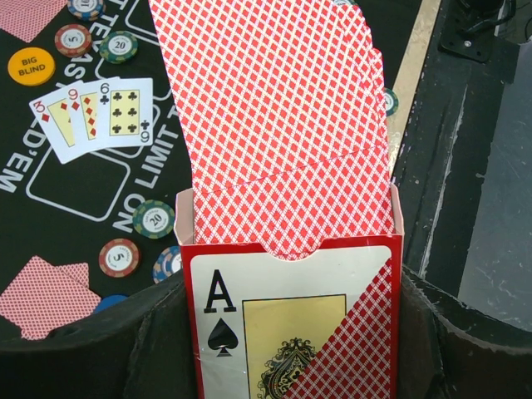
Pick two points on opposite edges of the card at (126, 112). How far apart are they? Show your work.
Actual size ~ 6.0 cm
Opposite edges: (98, 113), (151, 112)
Size in pixels = sqrt((151 - 98)**2 + (113 - 112)**2) = 53 px
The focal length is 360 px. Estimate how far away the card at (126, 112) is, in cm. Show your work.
Distance = focal length * actual size / size in pixels = 360 * 6.0 / 53 = 40.8 cm
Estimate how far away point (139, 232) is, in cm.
37.4
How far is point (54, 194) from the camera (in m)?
0.390
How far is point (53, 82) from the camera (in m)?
0.418
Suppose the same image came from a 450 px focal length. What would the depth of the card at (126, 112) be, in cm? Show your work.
Distance = focal length * actual size / size in pixels = 450 * 6.0 / 53 = 50.9 cm
